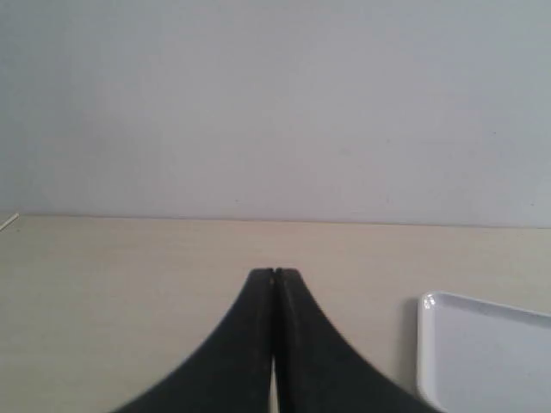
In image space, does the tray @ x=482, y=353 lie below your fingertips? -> Yes.
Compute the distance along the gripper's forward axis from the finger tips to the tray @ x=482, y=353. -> 23.1 centimeters.
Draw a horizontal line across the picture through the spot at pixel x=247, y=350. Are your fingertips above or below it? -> Above.
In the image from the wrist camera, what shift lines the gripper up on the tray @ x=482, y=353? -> 20.0 centimeters right and 22.3 centimeters down.
